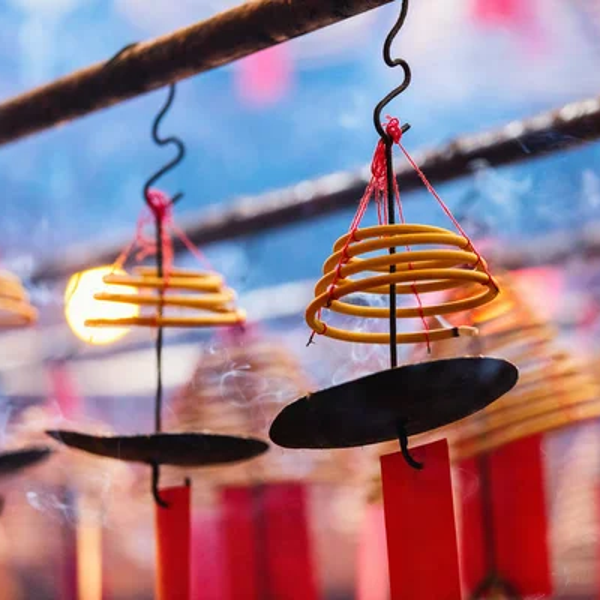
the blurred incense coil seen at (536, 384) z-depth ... 206 cm.
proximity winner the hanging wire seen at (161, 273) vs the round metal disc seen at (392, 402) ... The round metal disc.
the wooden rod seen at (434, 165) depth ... 235 cm.
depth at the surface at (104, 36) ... 284 cm.
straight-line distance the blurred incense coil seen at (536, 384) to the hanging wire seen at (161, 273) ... 48 cm.
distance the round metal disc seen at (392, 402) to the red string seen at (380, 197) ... 31 cm.
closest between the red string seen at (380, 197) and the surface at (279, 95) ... The red string seen at (380, 197).
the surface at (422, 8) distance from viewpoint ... 234 cm.
